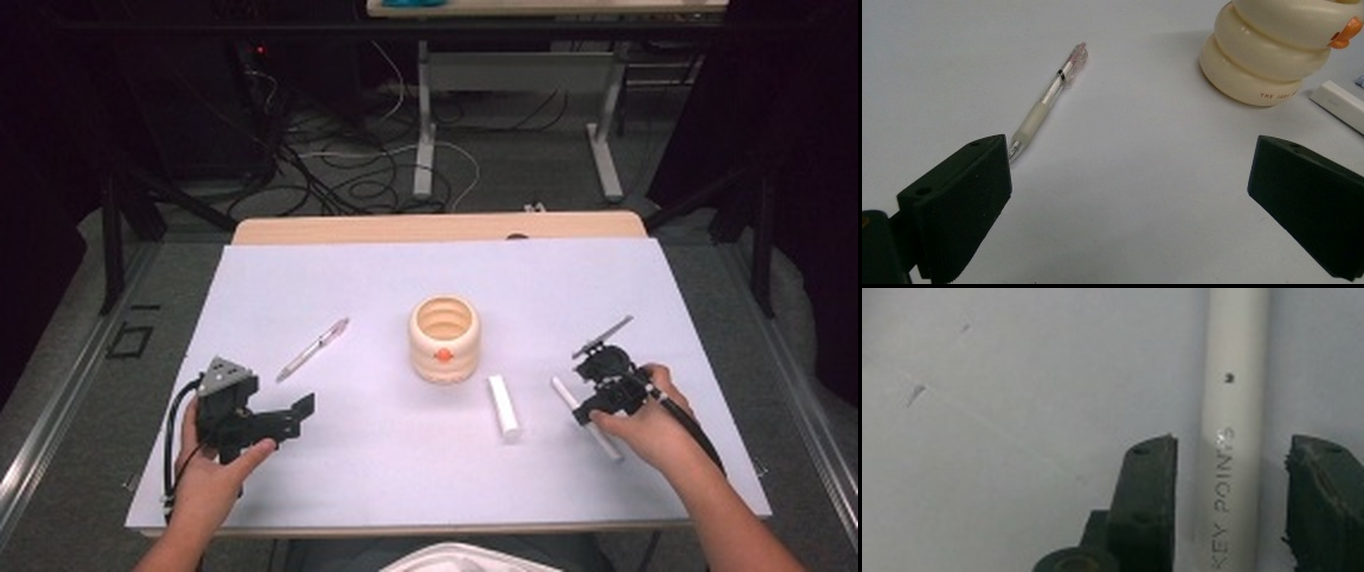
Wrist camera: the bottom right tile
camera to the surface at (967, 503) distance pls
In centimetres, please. About 12.7 centimeters.
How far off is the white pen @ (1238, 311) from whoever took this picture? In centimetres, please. About 11.0 centimeters.
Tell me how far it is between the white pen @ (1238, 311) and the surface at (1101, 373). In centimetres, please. About 3.3 centimeters.
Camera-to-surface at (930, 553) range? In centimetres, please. About 12.9 centimeters.
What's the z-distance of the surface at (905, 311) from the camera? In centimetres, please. About 13.0 centimeters.
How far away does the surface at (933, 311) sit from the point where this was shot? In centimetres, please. About 12.9 centimeters.
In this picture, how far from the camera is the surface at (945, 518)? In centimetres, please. About 12.8 centimeters.
